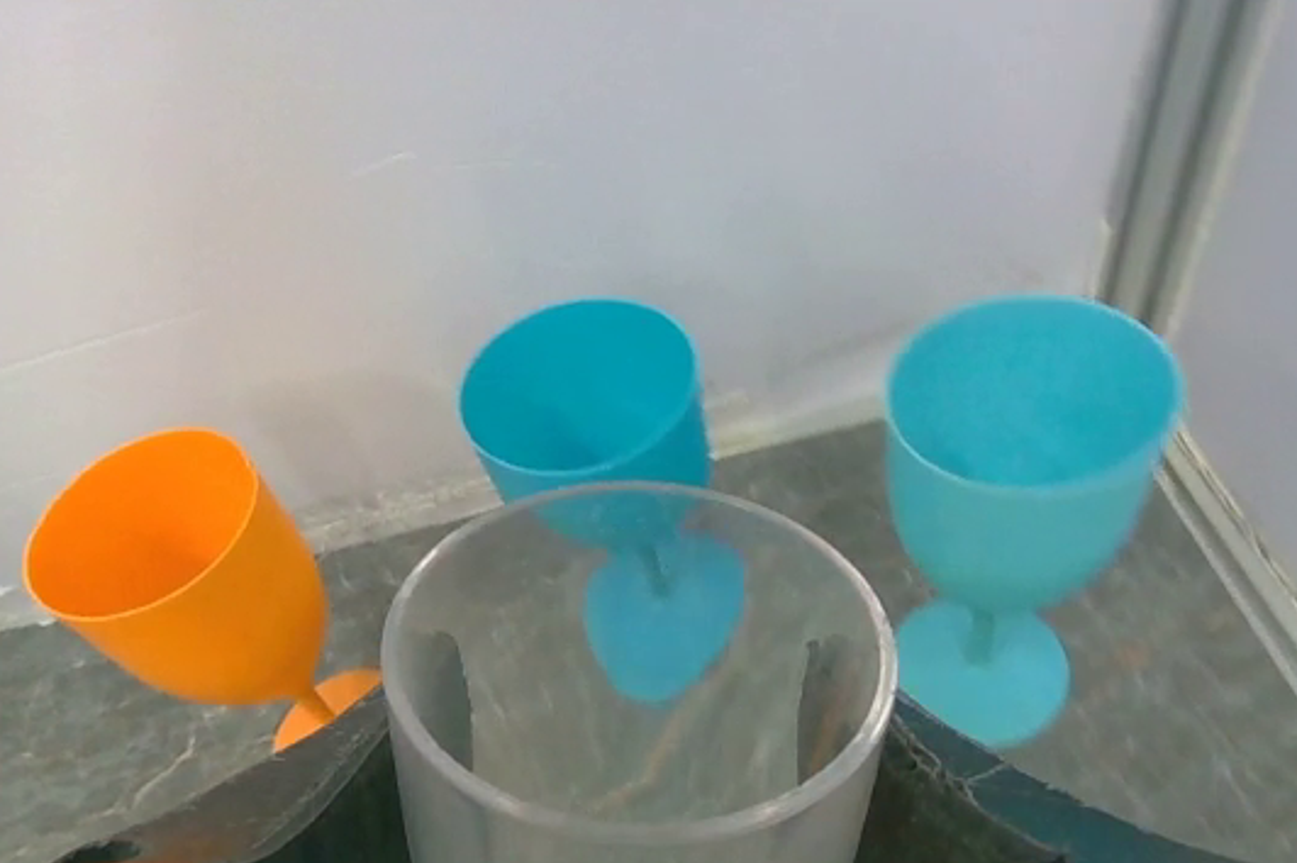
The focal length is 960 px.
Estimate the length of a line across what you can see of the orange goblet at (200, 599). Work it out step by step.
Actual size ≈ 7.2 cm
Edge pixels: (114, 661), (297, 531)
Apparent size = √((297 − 114)² + (661 − 531)²) = 224 px
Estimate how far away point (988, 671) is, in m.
0.40
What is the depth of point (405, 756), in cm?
9.6
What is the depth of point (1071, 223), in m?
0.48
